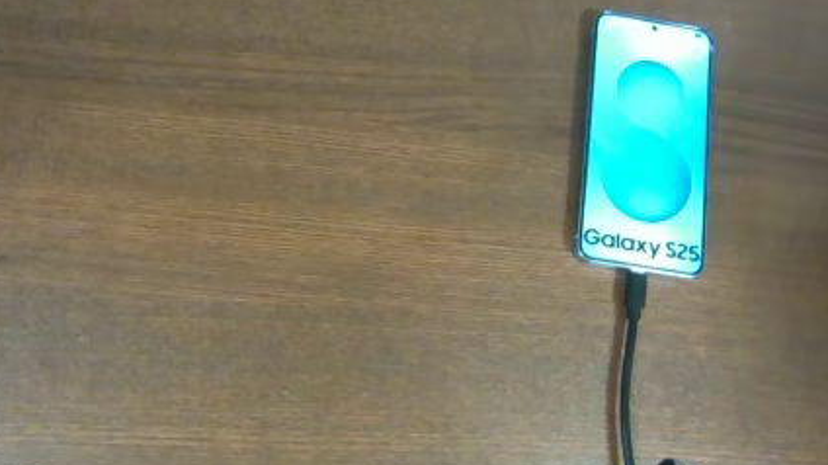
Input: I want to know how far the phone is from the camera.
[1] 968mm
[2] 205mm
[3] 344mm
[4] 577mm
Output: 3
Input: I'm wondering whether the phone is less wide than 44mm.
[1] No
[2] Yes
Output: 1
